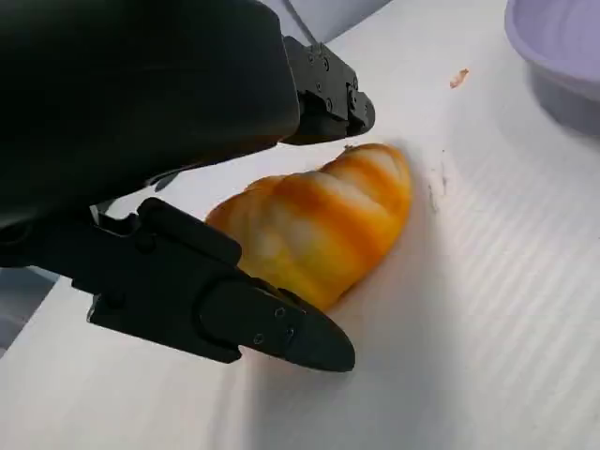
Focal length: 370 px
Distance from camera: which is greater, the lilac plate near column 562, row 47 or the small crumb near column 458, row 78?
Probably the small crumb.
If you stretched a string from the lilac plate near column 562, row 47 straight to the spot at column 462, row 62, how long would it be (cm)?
Somewhere around 6.6 cm.
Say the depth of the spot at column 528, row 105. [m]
0.153 m, roughly.
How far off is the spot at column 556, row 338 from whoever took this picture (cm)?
Around 9.1 cm.
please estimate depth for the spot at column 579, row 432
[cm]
It's roughly 7.7 cm from the lens.
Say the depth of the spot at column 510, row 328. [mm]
That's 100 mm.
